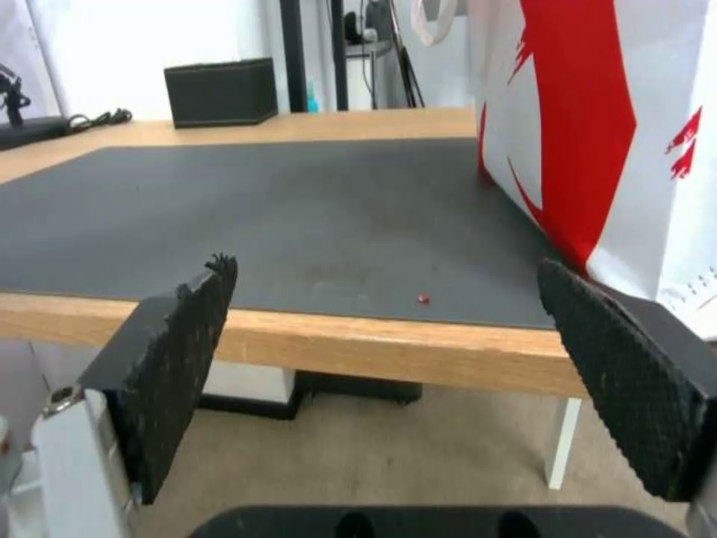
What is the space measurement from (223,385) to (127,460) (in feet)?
4.217

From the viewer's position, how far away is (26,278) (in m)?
0.327

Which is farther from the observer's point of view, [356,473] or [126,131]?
[356,473]

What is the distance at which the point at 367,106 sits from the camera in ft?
6.365

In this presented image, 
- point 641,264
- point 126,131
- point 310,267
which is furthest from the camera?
point 126,131

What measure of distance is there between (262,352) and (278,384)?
39.00 inches

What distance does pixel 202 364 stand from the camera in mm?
102

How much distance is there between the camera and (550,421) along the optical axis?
3.822ft

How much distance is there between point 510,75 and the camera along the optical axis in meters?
0.272

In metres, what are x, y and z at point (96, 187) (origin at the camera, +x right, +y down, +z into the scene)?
(-0.372, -0.087, 0.510)

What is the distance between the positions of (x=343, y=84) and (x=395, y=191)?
4.085 ft

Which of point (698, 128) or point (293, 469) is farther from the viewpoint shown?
point (293, 469)

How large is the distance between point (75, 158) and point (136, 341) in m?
0.749

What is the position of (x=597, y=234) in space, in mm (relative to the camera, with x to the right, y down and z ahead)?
(141, -16, 214)

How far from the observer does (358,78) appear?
1869mm

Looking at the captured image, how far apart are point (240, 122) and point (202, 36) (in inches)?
9.02

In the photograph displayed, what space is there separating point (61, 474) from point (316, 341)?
0.191 meters

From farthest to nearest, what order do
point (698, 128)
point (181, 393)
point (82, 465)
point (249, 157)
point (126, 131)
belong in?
point (126, 131) > point (249, 157) > point (698, 128) > point (181, 393) > point (82, 465)

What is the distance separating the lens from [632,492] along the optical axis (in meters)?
0.981

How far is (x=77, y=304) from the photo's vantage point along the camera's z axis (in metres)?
0.295

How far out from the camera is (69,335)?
29.8cm

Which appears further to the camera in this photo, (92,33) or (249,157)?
(92,33)

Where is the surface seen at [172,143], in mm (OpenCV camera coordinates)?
(-356, -179, 688)
